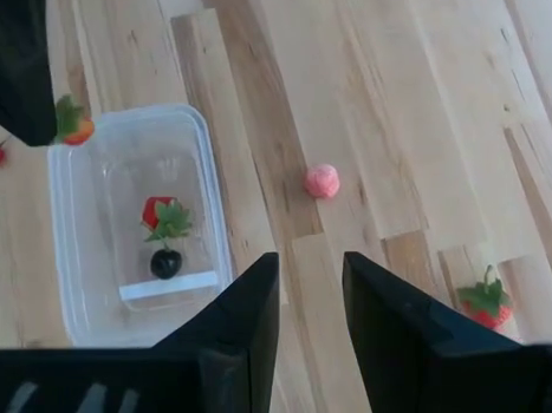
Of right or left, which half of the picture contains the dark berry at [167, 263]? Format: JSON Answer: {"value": "left"}
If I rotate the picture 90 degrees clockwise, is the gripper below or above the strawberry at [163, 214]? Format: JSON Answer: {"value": "below"}
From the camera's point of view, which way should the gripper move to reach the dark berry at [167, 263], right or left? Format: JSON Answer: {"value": "left"}
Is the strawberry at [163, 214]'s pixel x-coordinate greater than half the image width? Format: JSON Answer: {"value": "no"}
